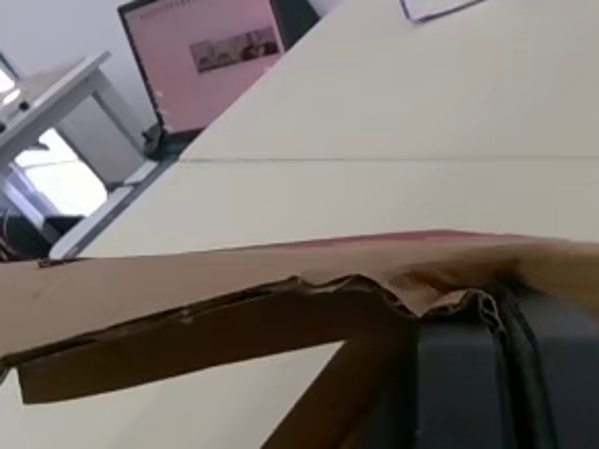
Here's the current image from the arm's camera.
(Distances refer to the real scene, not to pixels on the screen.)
Q: What's the as-the-crow-flies distance from pixel [593, 404] to pixel [462, 264]? No need to be exact. Answer in a sentence.
A: That's roughly 1 inch.
Q: Give me the depth of pixel [585, 328]. No need to be exact. Answer in a sentence.
A: It's roughly 3 inches from the lens.
Q: Quick one: depth of pixel [462, 264]? No need to be exact. Tell me briefly.
A: About 4 inches from the camera.
Q: So how far away from us is pixel [451, 367] in this picture? No need to be exact. Answer in a sentence.
A: It's 3 inches away.
